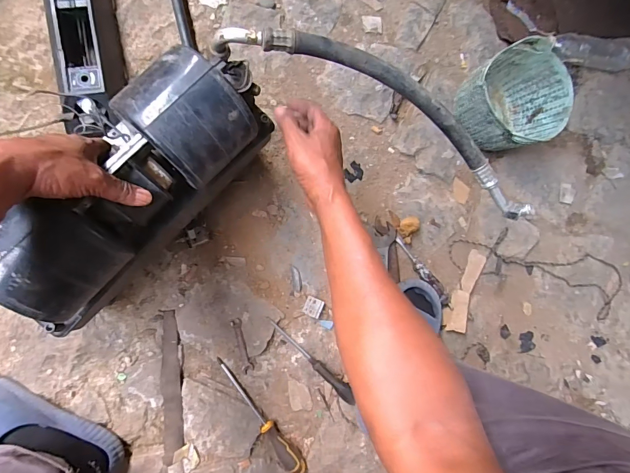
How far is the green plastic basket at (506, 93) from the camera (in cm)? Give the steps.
Opposite edges: (462, 128), (567, 68)
True span across the view: about 23.4 cm
Apparent span = sqrt((567 - 462)^2 + (128 - 68)^2) = 121 px
Focal length: about 360 px
Depth = focal length * true span / apparent span = 360 * 23.4 / 121 = 69.6 cm
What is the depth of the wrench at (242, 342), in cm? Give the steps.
Opposite edges: (235, 318), (248, 371)
True span across the view: about 10.0 cm
Apparent span = sqrt((248 - 235)^2 + (371 - 318)^2) = 55 px
Depth = focal length * true span / apparent span = 360 * 10.0 / 55 = 65.5 cm
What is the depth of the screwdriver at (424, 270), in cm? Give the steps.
Opposite edges: (395, 238), (449, 303)
True span across the view: about 17.2 cm
Apparent span = sqrt((449 - 395)^2 + (303 - 238)^2) = 85 px
Depth = focal length * true span / apparent span = 360 * 17.2 / 85 = 72.8 cm
